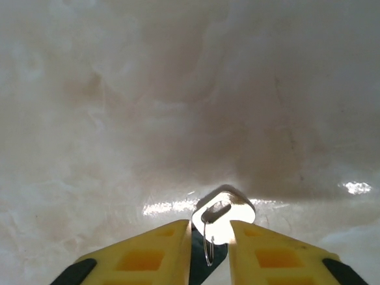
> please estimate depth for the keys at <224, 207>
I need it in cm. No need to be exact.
11 cm.
